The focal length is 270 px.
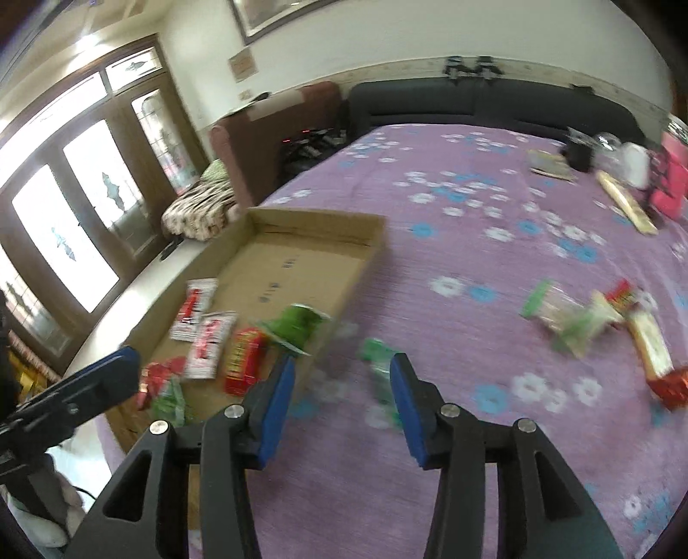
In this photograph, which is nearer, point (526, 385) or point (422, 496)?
point (422, 496)

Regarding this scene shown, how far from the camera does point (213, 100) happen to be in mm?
2047

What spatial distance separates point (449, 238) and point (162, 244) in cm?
311.0

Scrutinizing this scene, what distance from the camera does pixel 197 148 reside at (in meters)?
2.535

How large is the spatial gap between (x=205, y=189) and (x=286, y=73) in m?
1.235

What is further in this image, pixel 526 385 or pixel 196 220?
pixel 196 220

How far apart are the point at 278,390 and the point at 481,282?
189 millimetres

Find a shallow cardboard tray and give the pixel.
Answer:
[361,267]

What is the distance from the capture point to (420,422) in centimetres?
7.2

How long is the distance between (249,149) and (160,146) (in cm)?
211.4

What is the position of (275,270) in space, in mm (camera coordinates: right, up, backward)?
(-73, 22, -279)

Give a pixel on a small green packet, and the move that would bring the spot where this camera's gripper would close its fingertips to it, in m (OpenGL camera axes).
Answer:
(379, 357), offset (0.024, -0.010, -0.050)

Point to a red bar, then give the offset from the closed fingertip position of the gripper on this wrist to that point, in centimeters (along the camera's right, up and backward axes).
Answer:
(242,361), offset (-7.6, -1.6, -5.4)

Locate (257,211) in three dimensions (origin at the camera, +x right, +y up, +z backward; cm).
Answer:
(-11.2, 10.4, -32.4)

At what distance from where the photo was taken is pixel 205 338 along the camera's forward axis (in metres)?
0.215

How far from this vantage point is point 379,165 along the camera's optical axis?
1.381 feet

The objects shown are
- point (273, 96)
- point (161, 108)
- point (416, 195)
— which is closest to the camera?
point (416, 195)

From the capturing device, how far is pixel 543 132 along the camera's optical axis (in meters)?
0.826

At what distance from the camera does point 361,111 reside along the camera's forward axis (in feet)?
4.359

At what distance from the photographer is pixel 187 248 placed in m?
2.246
